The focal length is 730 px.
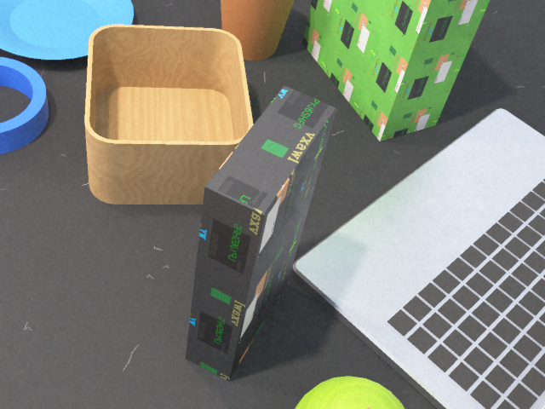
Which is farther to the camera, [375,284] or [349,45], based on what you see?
[349,45]

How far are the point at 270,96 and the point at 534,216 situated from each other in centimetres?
26.3

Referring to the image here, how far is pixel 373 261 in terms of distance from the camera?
1.884 feet

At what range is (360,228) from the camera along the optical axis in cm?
59.4

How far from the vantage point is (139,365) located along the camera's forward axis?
0.502 meters

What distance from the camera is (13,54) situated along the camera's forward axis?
0.685 metres

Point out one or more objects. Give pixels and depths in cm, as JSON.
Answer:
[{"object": "box", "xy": [254, 227], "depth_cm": 37.7}, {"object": "bin", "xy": [162, 105], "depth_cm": 66.5}]

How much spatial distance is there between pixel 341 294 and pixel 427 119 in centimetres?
22.4

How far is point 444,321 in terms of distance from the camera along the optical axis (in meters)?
0.546

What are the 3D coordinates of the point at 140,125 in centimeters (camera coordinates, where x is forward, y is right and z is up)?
(64.5, -11.6, 6.9)

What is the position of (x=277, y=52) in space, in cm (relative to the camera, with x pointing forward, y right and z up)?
(74.4, 0.5, 15.4)

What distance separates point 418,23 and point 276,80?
0.573 ft

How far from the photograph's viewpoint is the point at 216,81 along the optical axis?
68.0cm

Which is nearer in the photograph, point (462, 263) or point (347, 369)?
point (347, 369)

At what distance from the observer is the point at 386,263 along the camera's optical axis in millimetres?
574

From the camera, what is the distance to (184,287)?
54.8 cm

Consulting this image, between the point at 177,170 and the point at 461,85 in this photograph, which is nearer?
the point at 177,170

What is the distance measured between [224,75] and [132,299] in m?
0.238
